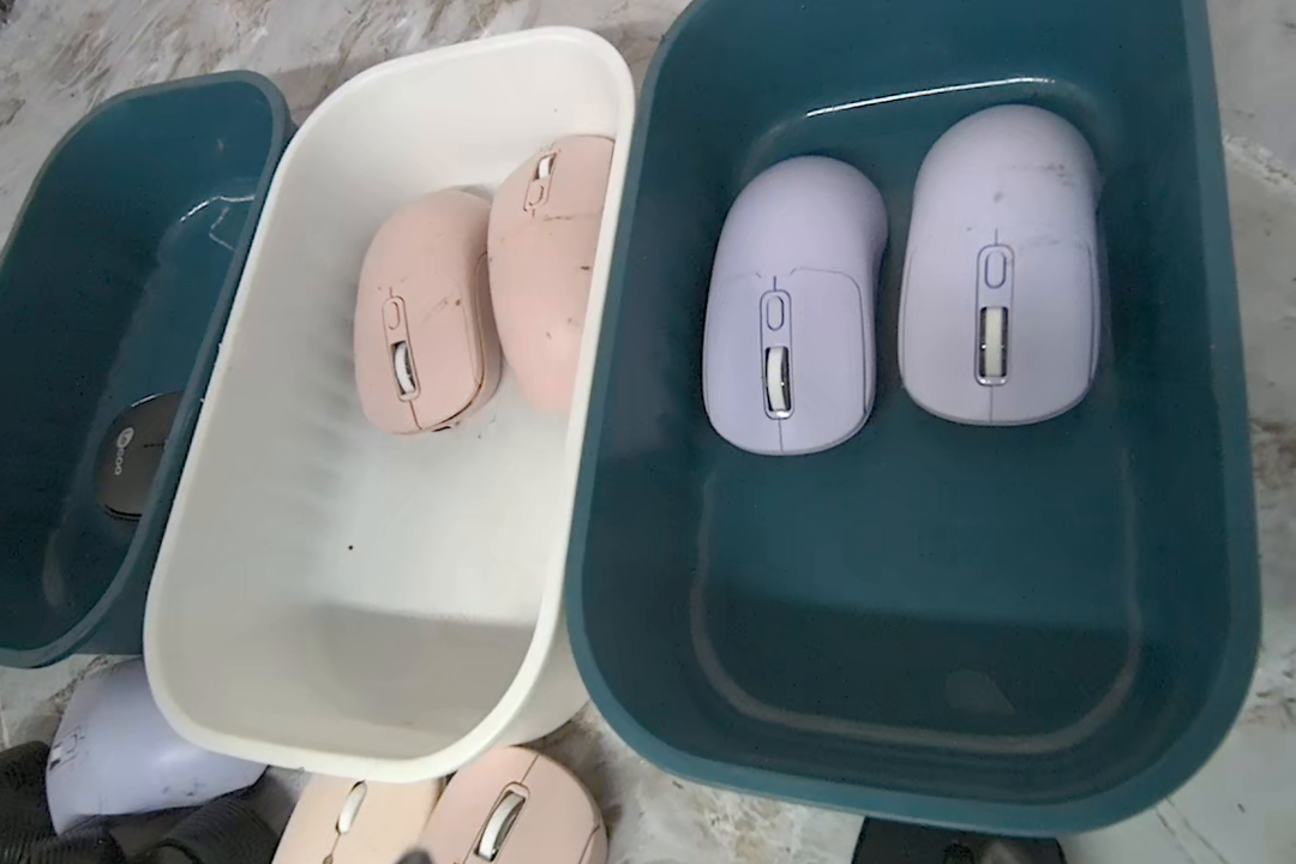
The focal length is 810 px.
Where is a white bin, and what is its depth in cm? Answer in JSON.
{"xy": [355, 636], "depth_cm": 32.0}
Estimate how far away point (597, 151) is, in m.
0.320
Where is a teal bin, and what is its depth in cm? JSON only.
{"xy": [939, 622], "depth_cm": 24.3}
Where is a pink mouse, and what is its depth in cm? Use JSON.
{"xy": [515, 837], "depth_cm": 24.5}
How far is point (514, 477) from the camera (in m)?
0.317
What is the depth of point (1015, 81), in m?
0.284
